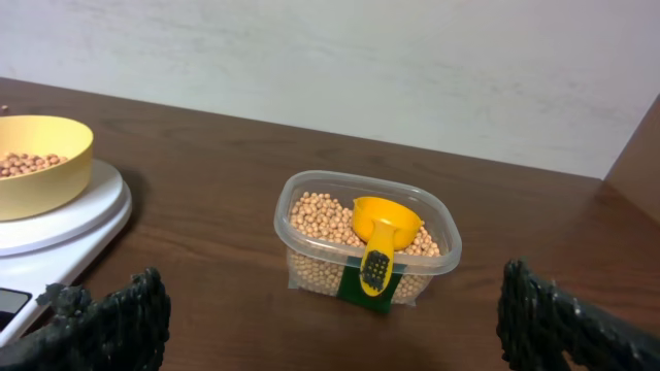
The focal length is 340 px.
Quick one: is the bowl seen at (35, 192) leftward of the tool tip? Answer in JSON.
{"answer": true}
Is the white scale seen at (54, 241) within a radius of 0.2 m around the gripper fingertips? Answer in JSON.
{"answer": false}
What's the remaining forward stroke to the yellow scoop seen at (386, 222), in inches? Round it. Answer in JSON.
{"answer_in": 8}
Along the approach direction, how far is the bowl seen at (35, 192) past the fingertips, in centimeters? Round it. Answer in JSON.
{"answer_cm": 15}
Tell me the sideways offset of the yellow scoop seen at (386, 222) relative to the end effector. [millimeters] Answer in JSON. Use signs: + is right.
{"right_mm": 55}
